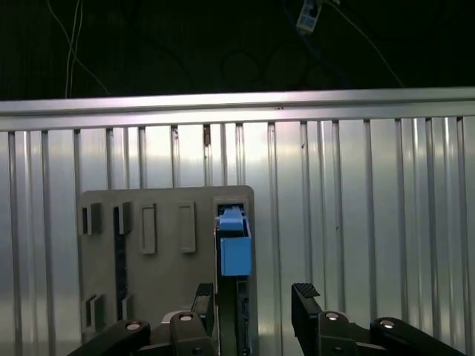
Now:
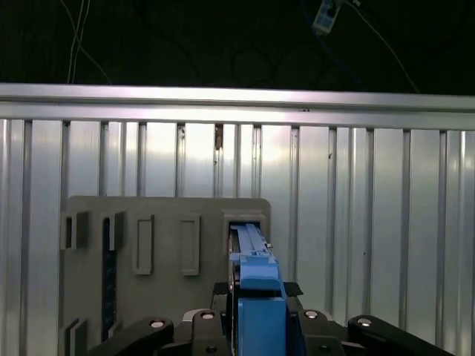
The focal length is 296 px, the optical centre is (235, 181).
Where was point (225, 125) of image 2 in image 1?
[211, 125]
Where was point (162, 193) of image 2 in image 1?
[162, 185]
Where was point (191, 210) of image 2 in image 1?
[186, 198]
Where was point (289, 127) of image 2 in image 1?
[266, 123]
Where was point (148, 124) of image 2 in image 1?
[147, 128]
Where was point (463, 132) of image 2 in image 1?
[415, 119]
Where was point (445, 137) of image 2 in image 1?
[400, 124]
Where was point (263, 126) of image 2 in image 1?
[244, 124]
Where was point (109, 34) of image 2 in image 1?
[103, 45]
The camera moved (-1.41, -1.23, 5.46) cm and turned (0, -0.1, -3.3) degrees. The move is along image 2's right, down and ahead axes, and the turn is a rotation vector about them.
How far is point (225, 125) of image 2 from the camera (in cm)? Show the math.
Same point in image 1: (211, 125)
Lens distortion: small
Corrected for the turn = (211, 125) rotated by (0, 0.1, 3.3) degrees = (215, 124)
Shift in x = 215 - 225 = -10 px
Pixels from centre = 215 - 235 = -20 px
Depth = (focal length · move right - pixels from centre · move ahead) / shift = (296 · (-1.41) - (-20) · 5.46) / (-10) = (-417.36 - (-109.2)) / (-10) = -308.16 / (-10) = 30.8 cm
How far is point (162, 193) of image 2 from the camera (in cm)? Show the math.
Same point in image 1: (162, 185)
Lens distortion: small
Corrected for the turn = (162, 185) rotated by (0, 0.1, 3.3) degrees = (162, 181)
Shift in y = 181 - 193 = -12 px
Pixels from centre = 181 - 181 = 0 px
Depth = (focal length · move down - pixels from centre · move ahead) / shift = (296 · (-1.23) - 0 · 5.46) / (-12) = (-364.08 - 0) / (-12) = -364.08 / (-12) = 30.3 cm
